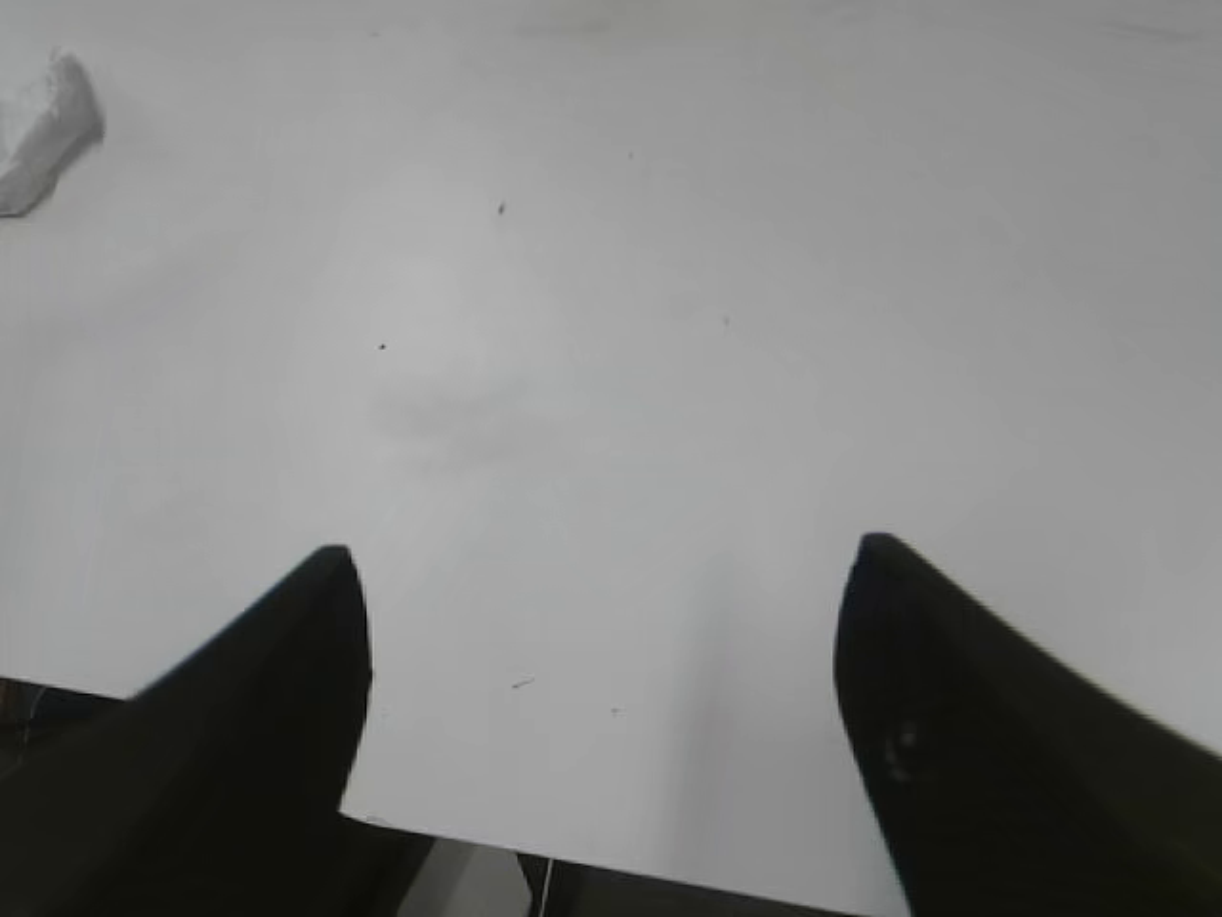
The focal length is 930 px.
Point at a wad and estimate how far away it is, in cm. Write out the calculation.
Location: (42, 130)
Endpoints: (52, 54), (52, 191)
Size in pixels = 191 − 54 = 137 px
Physical size ≈ 4.7 cm
Distance = focal length × physical size ÷ size in pixels = 930 × 4.7 ÷ 137 = 31.9 cm
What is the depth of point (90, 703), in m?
0.320
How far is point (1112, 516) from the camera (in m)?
0.321
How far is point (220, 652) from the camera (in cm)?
9.1
